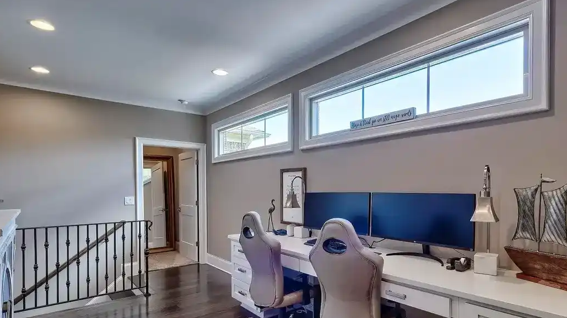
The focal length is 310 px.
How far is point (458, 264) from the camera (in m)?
1.924
